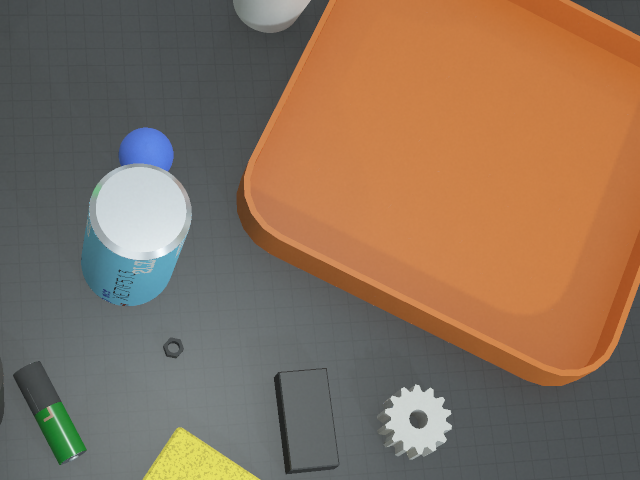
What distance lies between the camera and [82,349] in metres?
0.970

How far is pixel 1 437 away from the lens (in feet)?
3.084

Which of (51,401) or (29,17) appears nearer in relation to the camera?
(51,401)

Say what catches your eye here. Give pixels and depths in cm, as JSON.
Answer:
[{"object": "battery", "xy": [49, 412], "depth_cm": 93.1}, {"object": "block", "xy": [306, 421], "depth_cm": 96.7}]

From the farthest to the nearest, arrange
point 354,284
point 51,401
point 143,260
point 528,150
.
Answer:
point 528,150 > point 354,284 > point 51,401 > point 143,260

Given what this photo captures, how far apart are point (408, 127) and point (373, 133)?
0.029 m

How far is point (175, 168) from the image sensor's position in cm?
102.6

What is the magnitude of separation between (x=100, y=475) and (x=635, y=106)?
0.522m

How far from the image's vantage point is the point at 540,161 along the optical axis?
3.572 ft

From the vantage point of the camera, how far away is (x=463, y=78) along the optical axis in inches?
43.20

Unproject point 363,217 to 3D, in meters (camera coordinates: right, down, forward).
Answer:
(0.033, -0.017, 1.042)

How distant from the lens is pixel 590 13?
3.616 feet

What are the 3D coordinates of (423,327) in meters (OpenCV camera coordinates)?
(0.077, 0.065, 1.024)

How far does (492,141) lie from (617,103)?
117 millimetres

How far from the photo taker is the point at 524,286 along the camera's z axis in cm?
105.3

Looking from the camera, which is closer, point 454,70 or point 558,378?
point 558,378

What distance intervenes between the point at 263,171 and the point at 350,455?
0.729 feet

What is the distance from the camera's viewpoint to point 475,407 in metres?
1.018
